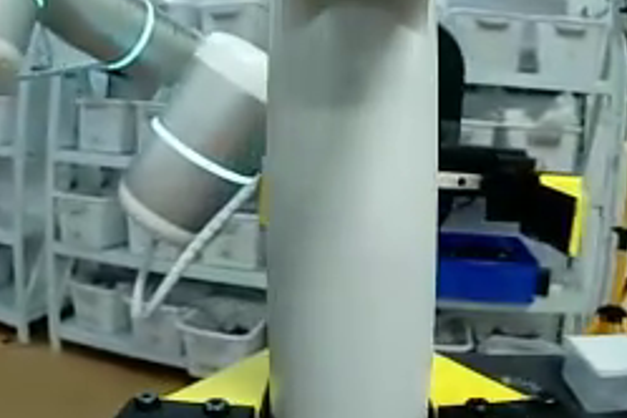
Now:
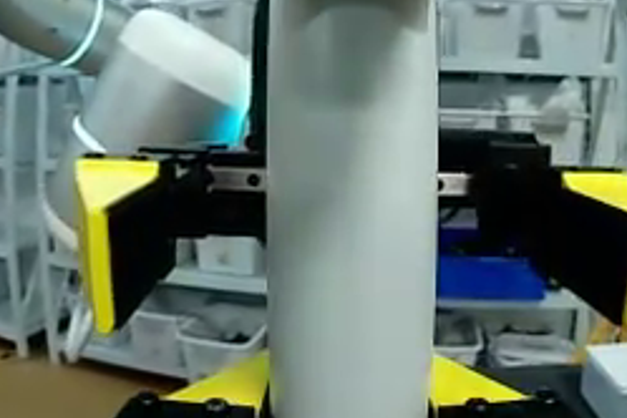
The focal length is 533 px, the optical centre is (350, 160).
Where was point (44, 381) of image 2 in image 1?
[44, 366]
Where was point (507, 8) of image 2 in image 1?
[508, 24]
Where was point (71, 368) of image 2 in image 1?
[71, 355]
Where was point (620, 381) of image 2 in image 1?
[597, 366]
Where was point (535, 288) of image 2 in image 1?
[524, 292]
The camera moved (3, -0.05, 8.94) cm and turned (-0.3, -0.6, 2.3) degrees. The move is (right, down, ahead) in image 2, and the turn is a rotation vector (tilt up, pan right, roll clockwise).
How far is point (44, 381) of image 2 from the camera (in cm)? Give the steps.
Same point in image 1: (44, 366)
Lens distortion: too large to triangulate
Depth ≈ 189.8 cm
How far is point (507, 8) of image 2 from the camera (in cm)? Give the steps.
Same point in image 1: (508, 24)
Lens distortion: too large to triangulate
Depth ≈ 179.0 cm
